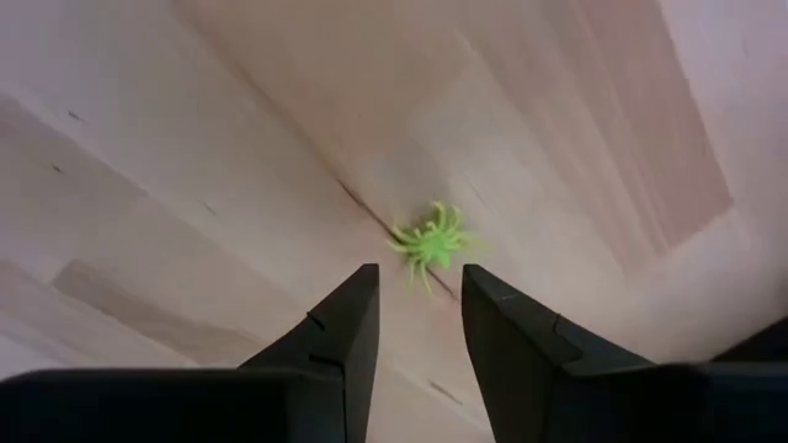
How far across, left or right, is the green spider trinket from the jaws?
Looks like 0.002 metres right.
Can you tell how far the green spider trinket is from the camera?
Looks like 0.129 metres.
